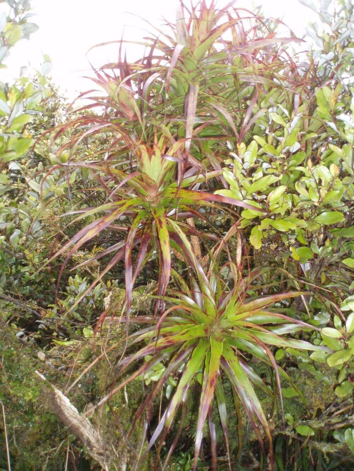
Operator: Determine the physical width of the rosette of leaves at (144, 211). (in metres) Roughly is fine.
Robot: 0.50 metres
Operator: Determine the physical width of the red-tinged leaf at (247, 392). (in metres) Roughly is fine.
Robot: 0.04 metres
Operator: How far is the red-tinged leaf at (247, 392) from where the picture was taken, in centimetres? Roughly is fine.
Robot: 99 centimetres
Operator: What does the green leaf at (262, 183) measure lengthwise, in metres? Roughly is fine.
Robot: 0.09 metres
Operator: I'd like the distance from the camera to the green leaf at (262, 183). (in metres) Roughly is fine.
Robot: 0.96 metres
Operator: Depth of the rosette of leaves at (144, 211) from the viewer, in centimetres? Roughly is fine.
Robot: 103 centimetres
